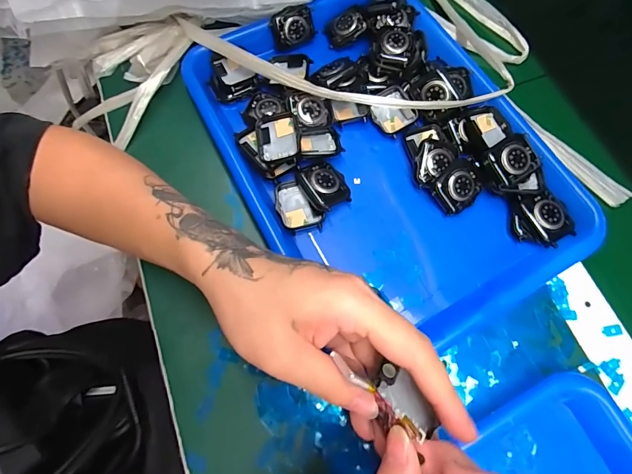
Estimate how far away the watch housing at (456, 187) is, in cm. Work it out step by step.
Endpoints: (437, 204), (475, 172)
Physical size ≈ 4.3 cm
Apparent size = √((475 - 437)² + (204 - 172)²) = 50 px
Focal length ≈ 380 px
Depth = focal length × physical size / apparent size = 380 × 4.3 / 50 = 32.7 cm
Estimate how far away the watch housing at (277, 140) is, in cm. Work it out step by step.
Endpoints: (272, 118), (282, 161)
Physical size ≈ 3.8 cm
Apparent size = √((282 - 272)² + (161 - 118)²) = 44 px
Depth = focal length × physical size / apparent size = 380 × 3.8 / 44 = 32.8 cm
